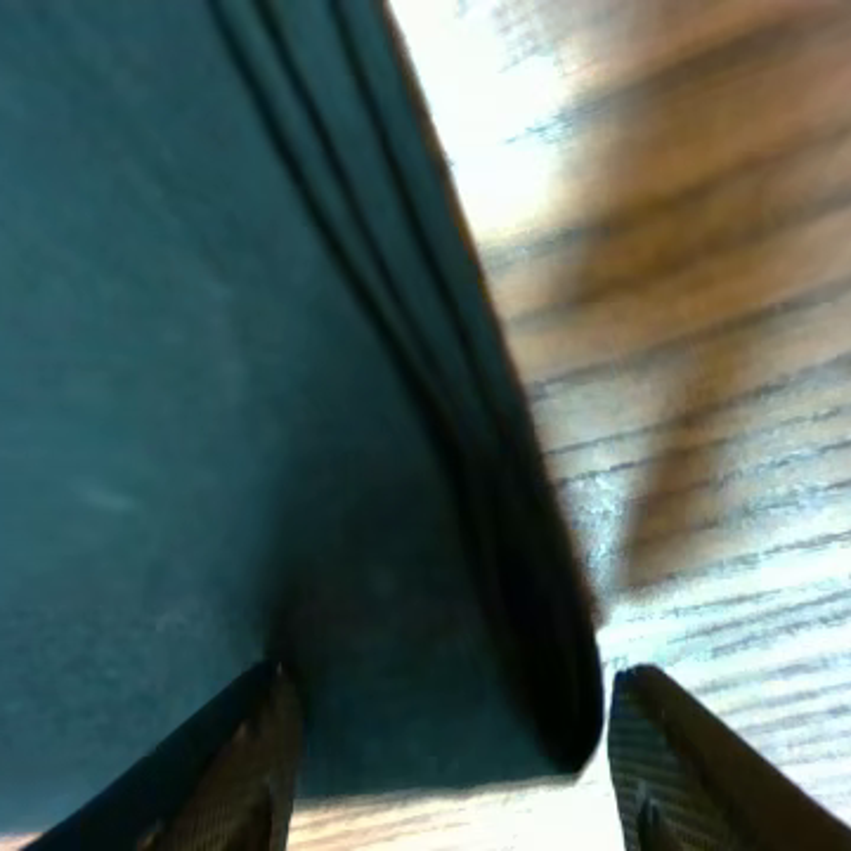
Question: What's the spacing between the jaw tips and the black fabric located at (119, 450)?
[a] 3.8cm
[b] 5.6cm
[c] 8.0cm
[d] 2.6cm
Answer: b

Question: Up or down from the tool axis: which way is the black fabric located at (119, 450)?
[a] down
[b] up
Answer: b

